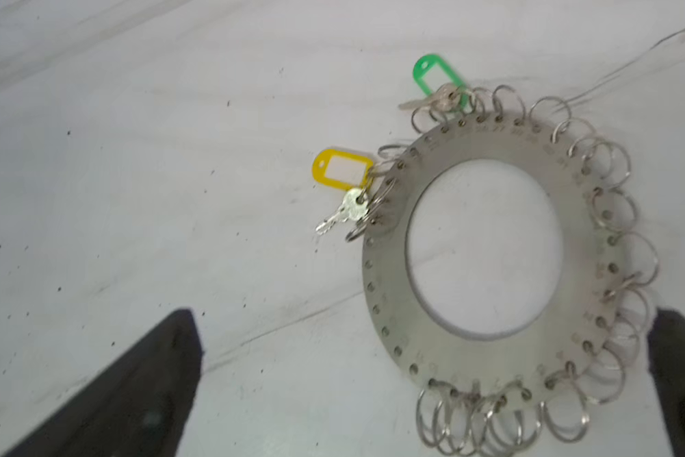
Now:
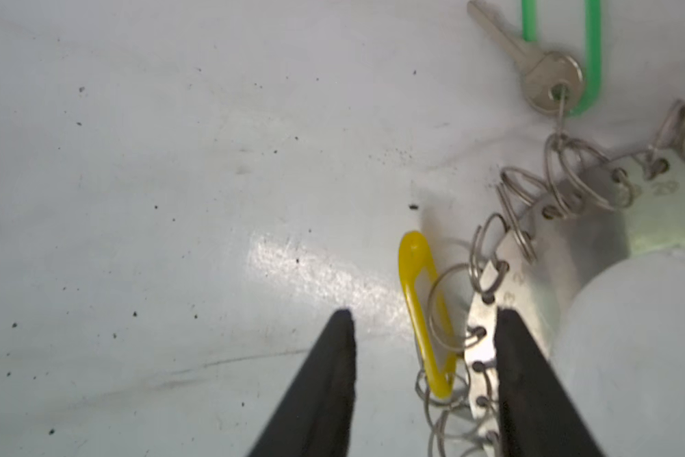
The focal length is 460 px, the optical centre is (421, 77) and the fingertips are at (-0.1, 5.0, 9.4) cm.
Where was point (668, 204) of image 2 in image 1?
[467, 139]
